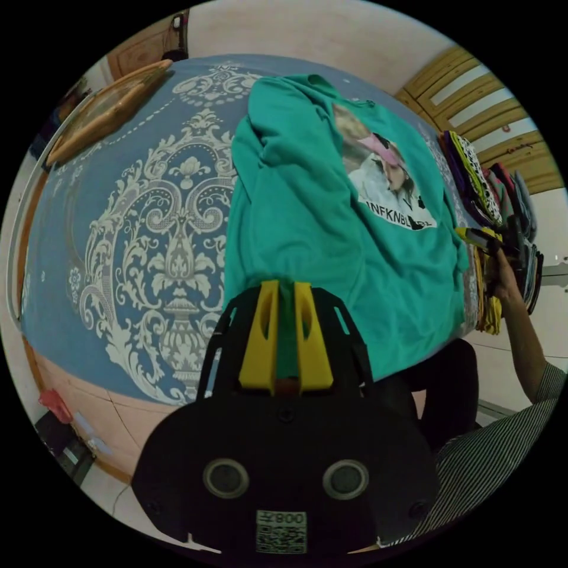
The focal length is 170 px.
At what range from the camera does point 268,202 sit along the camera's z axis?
0.774ft

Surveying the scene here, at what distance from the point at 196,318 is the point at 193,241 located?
114mm

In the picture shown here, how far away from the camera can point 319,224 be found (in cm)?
24.9

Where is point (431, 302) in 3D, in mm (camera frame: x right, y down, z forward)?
(352, 31, 315)

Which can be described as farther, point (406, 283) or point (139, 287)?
point (406, 283)

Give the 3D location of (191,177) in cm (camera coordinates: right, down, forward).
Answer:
(-16.4, -19.1, 22.0)

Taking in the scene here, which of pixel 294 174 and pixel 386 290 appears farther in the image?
pixel 386 290

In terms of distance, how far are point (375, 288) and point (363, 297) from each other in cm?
3.2

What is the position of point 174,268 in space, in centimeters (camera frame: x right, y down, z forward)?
(-16.8, -3.1, 21.5)

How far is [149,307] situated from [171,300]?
0.042 metres

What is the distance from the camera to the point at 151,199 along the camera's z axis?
202 millimetres

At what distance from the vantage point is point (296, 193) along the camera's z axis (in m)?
0.240

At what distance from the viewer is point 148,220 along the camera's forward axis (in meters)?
0.202

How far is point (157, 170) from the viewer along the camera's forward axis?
0.202 metres

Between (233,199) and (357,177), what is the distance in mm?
249

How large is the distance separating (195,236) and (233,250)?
2.63 inches

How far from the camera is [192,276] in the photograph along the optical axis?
0.221m

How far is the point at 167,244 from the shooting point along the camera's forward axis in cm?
21.2

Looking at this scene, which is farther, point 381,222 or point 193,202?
point 381,222

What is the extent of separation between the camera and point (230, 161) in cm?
23.6

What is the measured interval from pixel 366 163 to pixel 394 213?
128 millimetres
